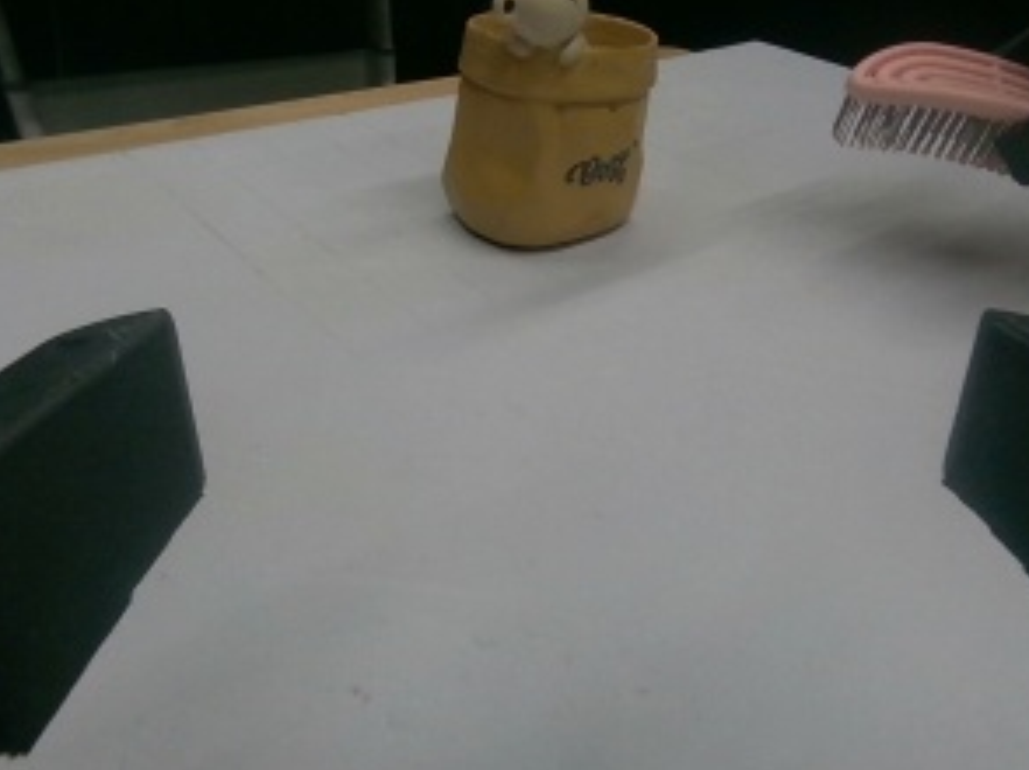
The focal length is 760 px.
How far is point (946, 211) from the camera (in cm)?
38.1
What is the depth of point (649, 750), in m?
0.144
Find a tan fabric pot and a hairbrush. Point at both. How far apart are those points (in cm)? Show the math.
Tan fabric pot: pixel (551, 127), depth: about 28.1 cm
Hairbrush: pixel (974, 120), depth: about 29.4 cm
Difference in the image plane: about 16.6 cm
Depth difference = 29.4 - 28.1 = 1.3 cm
Distance = sqrt(difference in the image plane^2 + depth difference^2) = sqrt(16.6^2 + 1.3^2) = 16.7 cm
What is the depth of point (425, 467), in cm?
20.4
